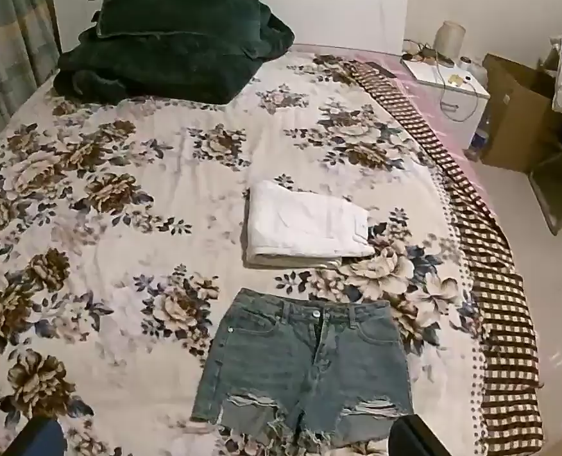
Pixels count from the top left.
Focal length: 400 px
What depth would a depth sensor at the camera report for the folded white garment at 305,225? Use a full sentence.
=> Measured from the camera, the folded white garment at 305,225 is 38.2 in away.
How far are the point at 126,115 and the point at 197,106 from each other? Use a full sentence.
=> The real-world distance between the point at 126,115 and the point at 197,106 is approximately 10.2 in.
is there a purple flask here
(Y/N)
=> N
